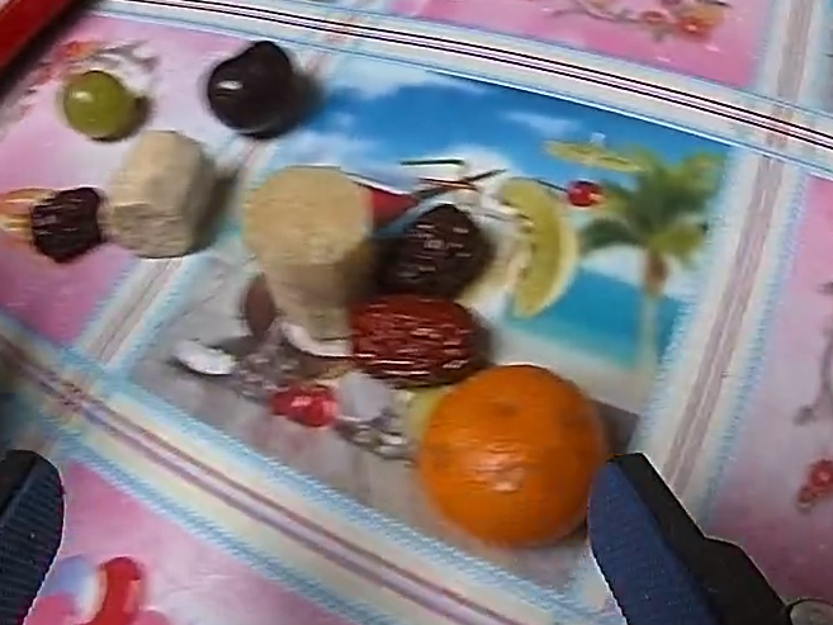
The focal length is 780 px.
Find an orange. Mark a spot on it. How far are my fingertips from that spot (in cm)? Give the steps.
Where the fingertips would meet: pixel (327, 466), depth ≈ 12.9 cm
Orange: pixel (515, 445), depth ≈ 13.7 cm
Forward = object depth − fingertip depth = 13.7 − 12.9 = 0.8 cm
Right of the fingertips ≈ 3.4 cm
Down from the fingertips ≈ -0.1 cm
Distance = √(forward² + right² + down²) = √(0.8² + 3.4² + (-0.1)²) = 3.5 cm
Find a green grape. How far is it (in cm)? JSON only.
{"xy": [99, 108], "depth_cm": 25.3}
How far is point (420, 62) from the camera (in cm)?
24.4
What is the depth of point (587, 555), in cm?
14.8
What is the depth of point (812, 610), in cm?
6.9
